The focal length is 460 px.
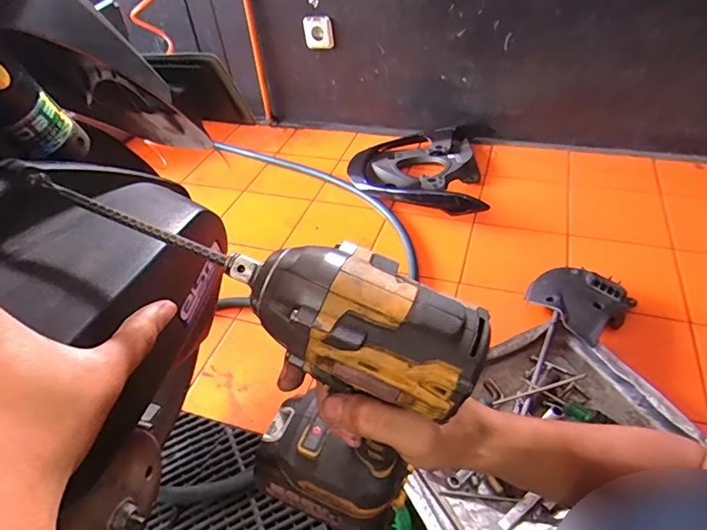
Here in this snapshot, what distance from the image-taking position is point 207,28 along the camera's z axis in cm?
124.6

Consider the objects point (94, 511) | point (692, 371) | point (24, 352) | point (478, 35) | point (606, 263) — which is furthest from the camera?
point (478, 35)

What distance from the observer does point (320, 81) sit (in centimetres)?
131.9

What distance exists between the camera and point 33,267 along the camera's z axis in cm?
25.3

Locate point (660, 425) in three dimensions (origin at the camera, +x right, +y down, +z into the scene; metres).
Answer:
(0.423, 0.221, 0.634)

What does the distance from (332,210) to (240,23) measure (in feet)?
1.941

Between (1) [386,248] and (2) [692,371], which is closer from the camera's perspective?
(2) [692,371]

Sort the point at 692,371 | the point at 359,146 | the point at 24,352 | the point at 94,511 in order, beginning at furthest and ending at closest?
the point at 359,146 → the point at 692,371 → the point at 94,511 → the point at 24,352

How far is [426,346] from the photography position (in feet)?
0.669

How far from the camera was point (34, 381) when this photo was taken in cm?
19.6

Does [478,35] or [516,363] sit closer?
[516,363]

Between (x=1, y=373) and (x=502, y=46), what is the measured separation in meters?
1.230

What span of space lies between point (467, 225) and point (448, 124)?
0.416 m

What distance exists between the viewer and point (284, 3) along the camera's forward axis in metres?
1.209

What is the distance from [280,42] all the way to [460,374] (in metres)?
1.297

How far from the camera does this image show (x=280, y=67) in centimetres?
132.8

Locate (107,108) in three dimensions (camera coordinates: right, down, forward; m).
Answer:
(-0.308, -0.196, 0.575)

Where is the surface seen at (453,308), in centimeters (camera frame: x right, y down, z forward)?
(4.6, 2.0, 21.1)

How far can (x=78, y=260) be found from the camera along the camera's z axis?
260 mm

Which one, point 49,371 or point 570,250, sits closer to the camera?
point 49,371

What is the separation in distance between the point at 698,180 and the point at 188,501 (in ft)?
3.920

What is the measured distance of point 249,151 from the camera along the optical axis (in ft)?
4.298

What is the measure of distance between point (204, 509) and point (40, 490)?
0.540 meters
